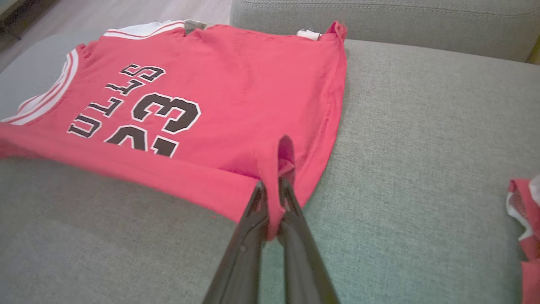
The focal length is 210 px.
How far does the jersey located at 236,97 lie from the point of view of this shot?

Around 0.219 m.

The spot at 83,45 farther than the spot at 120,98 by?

Just about 0.073 m.

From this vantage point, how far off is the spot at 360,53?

Looks like 0.248 m.

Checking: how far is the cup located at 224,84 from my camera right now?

I'd need a view that shows the cup, and this one doesn't.

